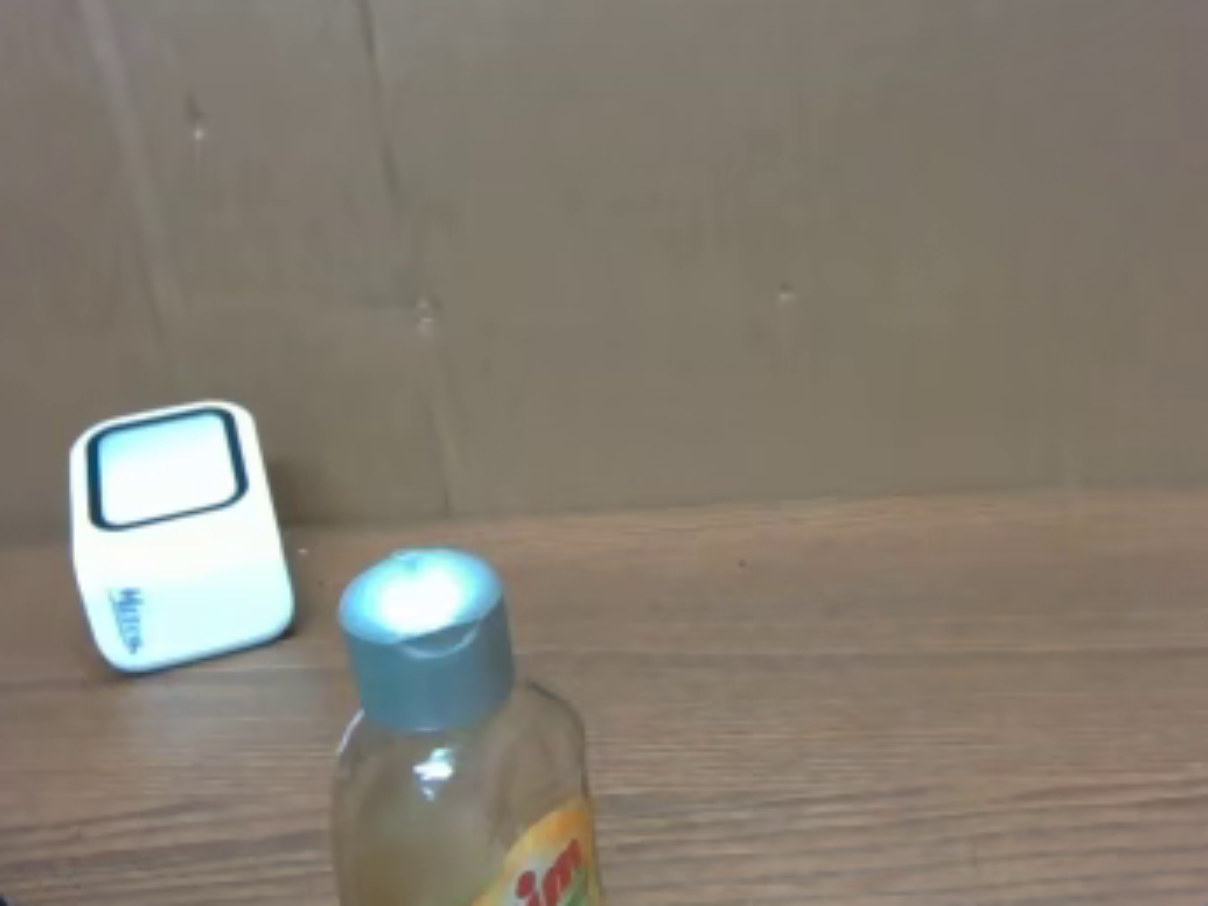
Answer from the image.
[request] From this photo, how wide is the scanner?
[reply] Probably around 8.9 cm.
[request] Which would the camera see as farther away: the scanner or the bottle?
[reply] Looks like the scanner.
